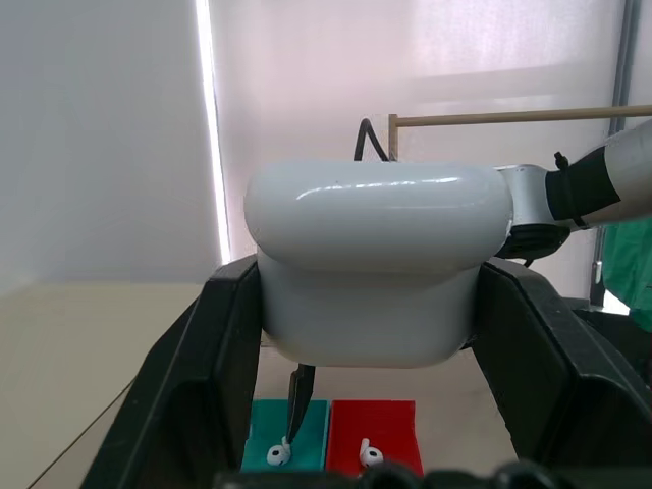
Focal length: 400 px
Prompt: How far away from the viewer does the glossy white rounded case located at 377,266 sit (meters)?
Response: Roughly 0.079 m

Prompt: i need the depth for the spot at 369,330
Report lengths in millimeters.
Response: Roughly 90 mm

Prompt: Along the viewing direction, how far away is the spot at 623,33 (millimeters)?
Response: Roughly 1122 mm

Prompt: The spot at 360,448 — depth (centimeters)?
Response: Roughly 32.2 cm

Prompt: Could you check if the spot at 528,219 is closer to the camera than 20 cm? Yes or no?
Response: No

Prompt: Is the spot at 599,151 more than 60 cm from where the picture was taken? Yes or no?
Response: No

